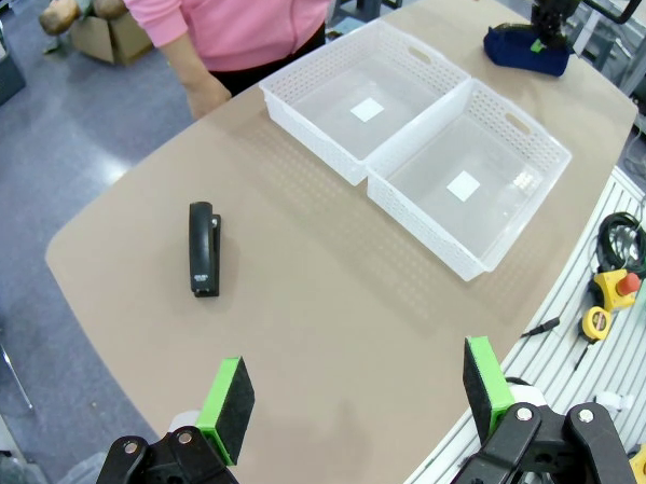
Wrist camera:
The estimated distance from the stapler near (203,249) to the point at (554,96) is 77 centimeters.
The direct distance between the point at (421,177) and the point at (535,383) works out to 41 centimeters.
Measured from the camera, the closer of the point at (278,12) and the stapler near (203,249) is the stapler near (203,249).
The distance from the camera to the point at (555,97) is 71 centimeters.
The camera is separated from the point at (26,211) by 154 centimeters.
The camera's distance to the point at (554,96) is greater than its distance to the point at (535,383) by 12 centimeters.
